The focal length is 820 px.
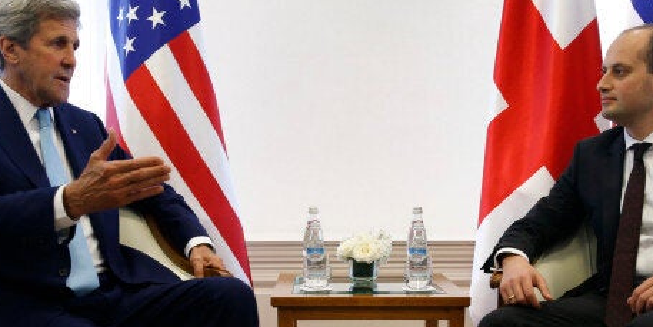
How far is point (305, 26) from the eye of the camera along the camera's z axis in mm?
3716

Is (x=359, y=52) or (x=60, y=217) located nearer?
(x=60, y=217)

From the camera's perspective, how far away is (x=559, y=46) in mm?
3112

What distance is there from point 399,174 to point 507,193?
2.44 feet

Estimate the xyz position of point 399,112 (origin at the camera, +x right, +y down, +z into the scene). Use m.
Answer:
(0.33, -0.23, 3.73)

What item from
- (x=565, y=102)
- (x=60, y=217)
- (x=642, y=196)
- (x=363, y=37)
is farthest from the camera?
(x=363, y=37)

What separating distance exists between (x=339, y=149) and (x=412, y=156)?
1.10 feet

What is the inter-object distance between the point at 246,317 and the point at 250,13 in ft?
5.94

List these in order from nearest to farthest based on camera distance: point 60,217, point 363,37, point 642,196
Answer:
point 60,217 → point 642,196 → point 363,37

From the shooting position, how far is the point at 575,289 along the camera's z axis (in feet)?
8.72

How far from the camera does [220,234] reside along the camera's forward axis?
3090 mm

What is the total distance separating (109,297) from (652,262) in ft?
5.42

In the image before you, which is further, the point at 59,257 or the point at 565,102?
the point at 565,102

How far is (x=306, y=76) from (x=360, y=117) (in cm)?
31

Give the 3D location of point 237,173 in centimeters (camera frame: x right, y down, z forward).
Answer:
(-40, 5, 373)

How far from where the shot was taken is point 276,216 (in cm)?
374

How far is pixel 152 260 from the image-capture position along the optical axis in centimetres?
261

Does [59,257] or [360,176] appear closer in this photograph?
[59,257]

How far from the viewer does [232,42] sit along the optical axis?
372 centimetres

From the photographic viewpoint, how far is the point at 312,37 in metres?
3.72

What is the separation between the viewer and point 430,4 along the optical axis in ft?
12.2

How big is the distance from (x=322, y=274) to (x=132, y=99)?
3.16 ft

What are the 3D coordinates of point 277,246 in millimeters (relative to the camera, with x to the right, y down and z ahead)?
(-217, 371, 3660)
